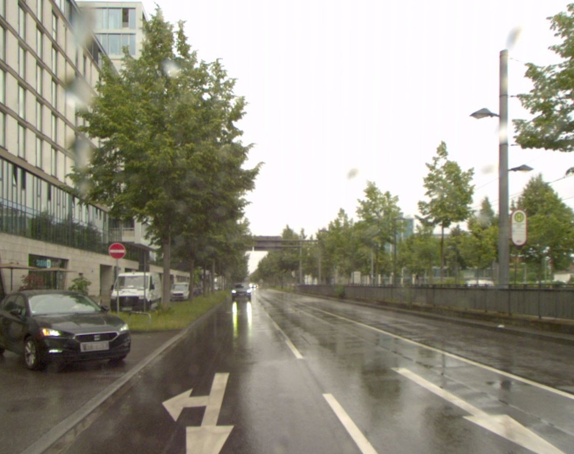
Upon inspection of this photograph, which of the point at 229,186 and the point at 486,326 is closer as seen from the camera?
the point at 486,326

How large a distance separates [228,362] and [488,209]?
59496mm

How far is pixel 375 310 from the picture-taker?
2466cm

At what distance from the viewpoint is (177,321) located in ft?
57.4

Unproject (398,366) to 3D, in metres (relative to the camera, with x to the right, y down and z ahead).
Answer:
(2.06, 2.64, 8.78)

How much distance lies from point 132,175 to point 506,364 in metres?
15.6

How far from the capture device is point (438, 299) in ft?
64.2

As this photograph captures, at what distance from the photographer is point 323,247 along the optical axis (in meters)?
50.1

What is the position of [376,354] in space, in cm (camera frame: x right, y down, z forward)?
(192, 284, 1039)

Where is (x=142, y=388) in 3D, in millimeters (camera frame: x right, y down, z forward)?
(-2345, 2577, 7166)

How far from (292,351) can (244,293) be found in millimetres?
34435

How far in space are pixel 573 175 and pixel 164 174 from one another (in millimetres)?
12070

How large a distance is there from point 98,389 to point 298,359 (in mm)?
4323

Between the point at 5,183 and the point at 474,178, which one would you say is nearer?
the point at 474,178

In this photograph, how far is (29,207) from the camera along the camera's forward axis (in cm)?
3505

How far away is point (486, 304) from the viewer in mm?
15798

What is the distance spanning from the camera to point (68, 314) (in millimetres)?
9611

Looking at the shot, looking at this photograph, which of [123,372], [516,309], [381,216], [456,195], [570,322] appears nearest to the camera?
[123,372]

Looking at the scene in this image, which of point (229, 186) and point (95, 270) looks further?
point (95, 270)

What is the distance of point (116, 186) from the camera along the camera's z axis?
1968cm

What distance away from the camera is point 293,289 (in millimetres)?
76182

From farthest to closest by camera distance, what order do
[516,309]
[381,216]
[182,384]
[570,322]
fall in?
[381,216] > [516,309] > [570,322] > [182,384]

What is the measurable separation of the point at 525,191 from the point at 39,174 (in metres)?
47.9
